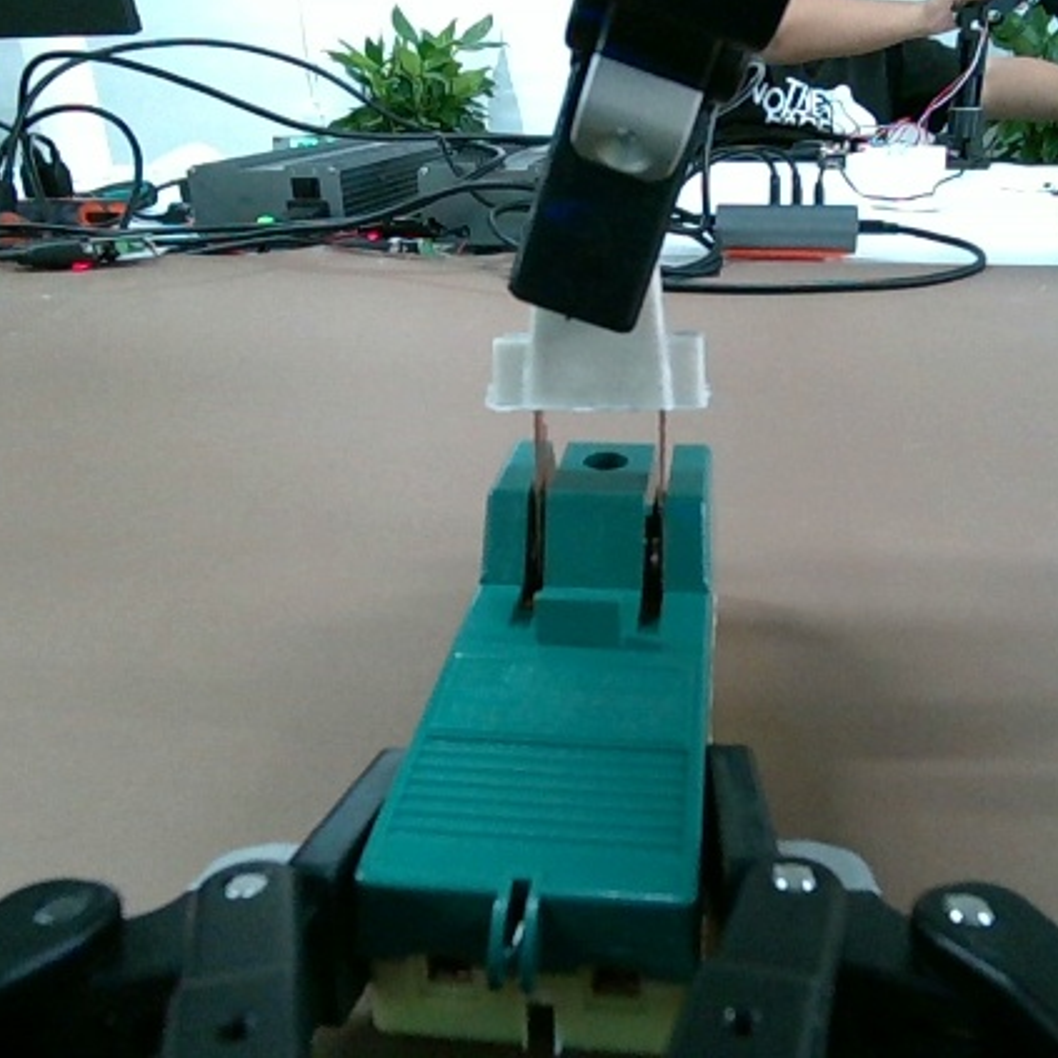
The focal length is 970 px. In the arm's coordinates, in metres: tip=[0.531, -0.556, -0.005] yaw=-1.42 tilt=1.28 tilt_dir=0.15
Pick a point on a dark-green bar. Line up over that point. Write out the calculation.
Dark-green bar: at (559, 731)
Spot straight below the gripper: (578, 835)
Error right in the picture ≈ -0.001 m
Error up in the picture ≈ -0.011 m, after correcting for the viewing angle (in raw pixels, the point is above the landing spot)
Picture right, in the arm's axes = (cos(yaw), sin(yaw)) = (cos(-1.42), sin(-1.42)) = (0.150, -0.989)
Picture up, in the arm's axes = (-sin(yaw), cos(yaw)) = (0.989, 0.150)
Move = error right * picture right + error up * picture up = -0.001 * (0.150, -0.989) + (-0.011) * (0.989, 0.150) = (-0.011, -0.001) m
New position = tip + move = (0.531, -0.556) + (-0.011, -0.001) = (0.520, -0.557) m
Distance to move = sqrt((-0.011)^2 + (-0.001)^2) = 0.011 m
Lined up to begin with (within 0.02 m)? 0.011 < 0.02, so yes
